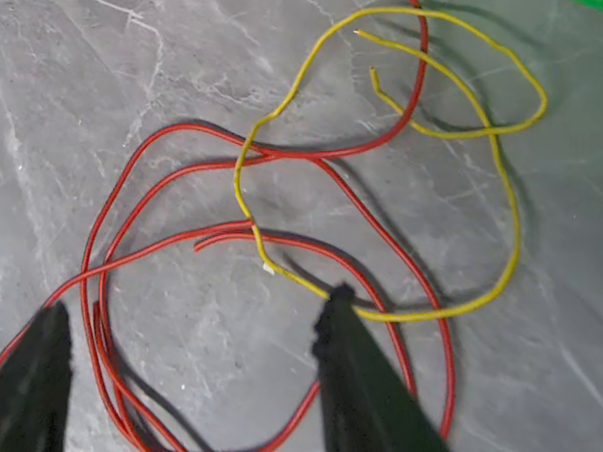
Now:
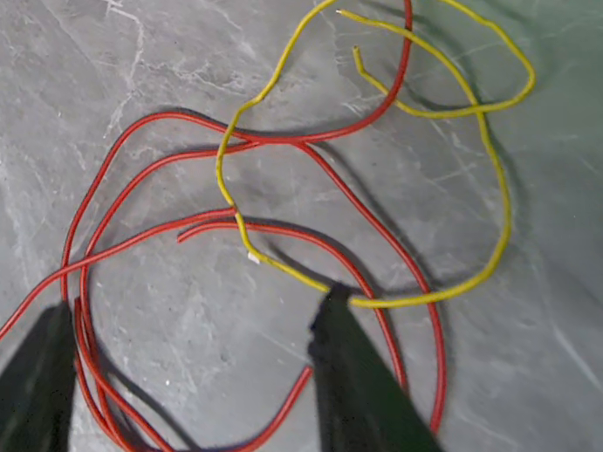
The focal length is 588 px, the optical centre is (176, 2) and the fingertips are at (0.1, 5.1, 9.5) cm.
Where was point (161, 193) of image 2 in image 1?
[178, 202]
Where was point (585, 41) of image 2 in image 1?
[597, 67]
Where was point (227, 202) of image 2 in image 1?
[244, 214]
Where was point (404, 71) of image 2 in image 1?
[419, 91]
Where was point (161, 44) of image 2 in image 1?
[181, 57]
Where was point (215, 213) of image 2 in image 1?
[232, 224]
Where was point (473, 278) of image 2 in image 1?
[483, 295]
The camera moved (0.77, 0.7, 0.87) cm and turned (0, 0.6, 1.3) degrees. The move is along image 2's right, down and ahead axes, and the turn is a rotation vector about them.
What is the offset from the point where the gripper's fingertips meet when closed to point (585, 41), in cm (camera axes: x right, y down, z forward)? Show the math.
Match in image 1: (597, 67)
Lens distortion: small, but non-square pixels can throw off triangulation
Depth: about 24.9 cm
Right of the camera = (x - centre x) * depth / focal length = (585 - 176) * 24.9 / 588 = 17.3 cm
Down from the camera = (y - centre y) * depth / focal length = (41 - 2) * 24.9 / 588 = 1.7 cm
From the fingertips = (right, down, depth) - fingertips = (17.3, 1.7, 24.9) - (0.1, 5.1, 9.5) = (17.2, -3.4, 15.4) cm
Between the fingers? no
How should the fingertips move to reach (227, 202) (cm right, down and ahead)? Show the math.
Match in image 1: (244, 214)
Lens distortion: small
Without the rotation = (244, 214) rotated by (0, -0.6, -1.3) degrees = (243, 212)
Shift in x = 243 - 227 = 16 px
Pixels from centre = 243 - 176 = 67 px
Depth = (focal length * move right - pixels from centre * move ahead) / shift = (588 * 0.77 - 67 * 0.87) / 16 = (452.76 - 58.29) / 16 = 394.47 / 16 = 24.7 cm
Right of the camera: about 2.1 cm
Down from the camera: about 7.9 cm
From the fingertips = (right, down, depth) - fingertips = (2.1, 7.9, 24.7) - (0.1, 5.1, 9.5) = (2.0, 2.8, 15.2) cm
Between the fingers? no
